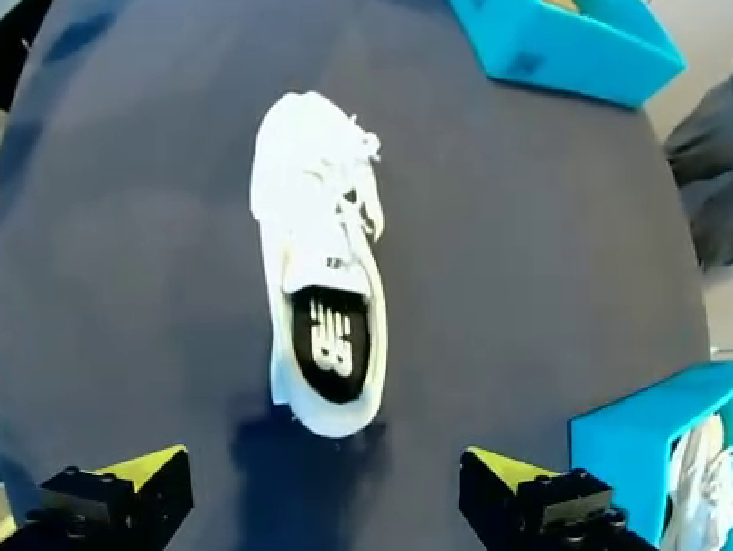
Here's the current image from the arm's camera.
Operator: What's the grasp width for the shoe located at column 315, row 205?
Robot: Around 2.8 inches, I'd say.
Operator: depth of the shoe located at column 315, row 205
Robot: The depth is 9.9 inches.
Operator: How far is the black insole located at column 331, row 322 from me, looking through this camera?
Robot: I'd say 11.6 inches.
